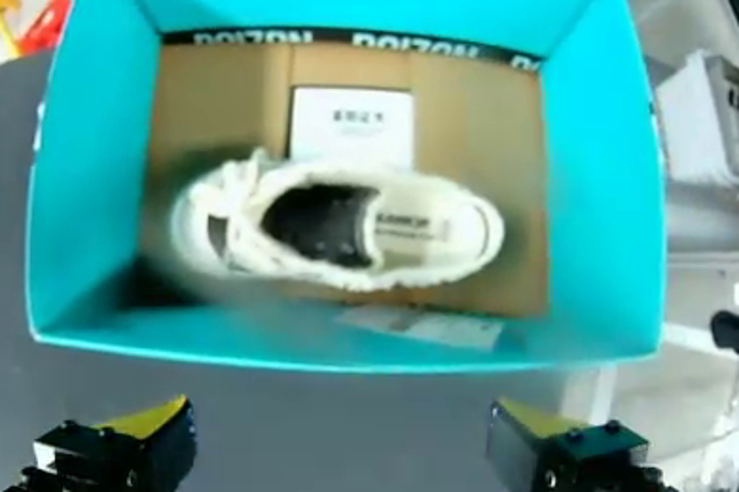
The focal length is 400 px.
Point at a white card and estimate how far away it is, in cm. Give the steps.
Location: (338, 122)
Endpoints: (293, 123), (414, 130)
Size in the image = sqrt((414 - 293)^2 + (130 - 123)^2) = 121 px
True size: about 11.0 cm
Distance from the camera = focal length * true size / size in the image = 400 * 11.0 / 121 = 36.4 cm
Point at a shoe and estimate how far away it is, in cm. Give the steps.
Location: (330, 224)
Endpoints: (330, 286), (344, 166)
Size in the image = sqrt((344 - 330)^2 + (286 - 166)^2) = 121 px
True size: about 8.6 cm
Distance from the camera = focal length * true size / size in the image = 400 * 8.6 / 121 = 28.4 cm
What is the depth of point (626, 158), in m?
0.225
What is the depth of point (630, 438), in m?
0.073
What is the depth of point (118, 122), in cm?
28.3
